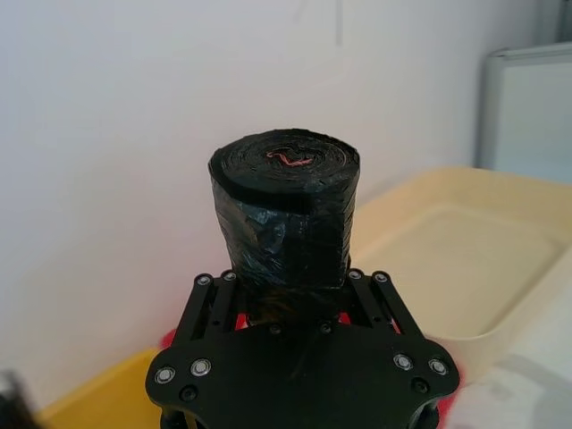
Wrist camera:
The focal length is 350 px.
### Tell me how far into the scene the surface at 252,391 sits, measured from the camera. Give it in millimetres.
97

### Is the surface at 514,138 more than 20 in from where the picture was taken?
Yes.

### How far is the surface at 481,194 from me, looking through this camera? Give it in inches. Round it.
26

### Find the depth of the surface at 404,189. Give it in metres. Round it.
0.61

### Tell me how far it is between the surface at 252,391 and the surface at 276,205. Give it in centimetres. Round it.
5

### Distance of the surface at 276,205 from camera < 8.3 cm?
No.

